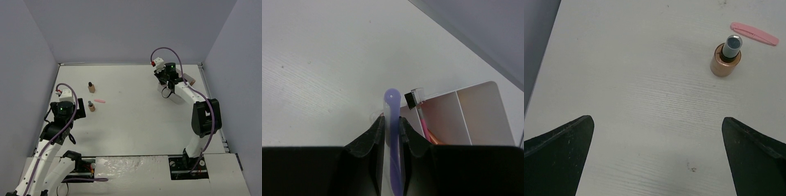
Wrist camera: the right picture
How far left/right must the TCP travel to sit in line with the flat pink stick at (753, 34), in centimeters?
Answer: 14.7 right
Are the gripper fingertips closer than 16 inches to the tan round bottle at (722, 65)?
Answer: Yes
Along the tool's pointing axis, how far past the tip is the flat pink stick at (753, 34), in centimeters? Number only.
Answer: 21.7
